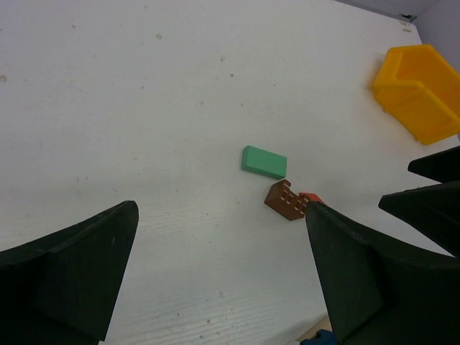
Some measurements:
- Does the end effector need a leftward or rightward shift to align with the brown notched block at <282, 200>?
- The answer is right.
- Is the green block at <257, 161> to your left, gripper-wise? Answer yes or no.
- no
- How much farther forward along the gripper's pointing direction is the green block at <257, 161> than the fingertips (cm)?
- Looks like 17.1 cm.
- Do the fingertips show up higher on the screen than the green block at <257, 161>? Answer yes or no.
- No.
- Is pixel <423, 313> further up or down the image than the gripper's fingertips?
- In the image, pixel <423, 313> appears further down.
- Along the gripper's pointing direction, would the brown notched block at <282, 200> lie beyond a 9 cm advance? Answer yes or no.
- yes
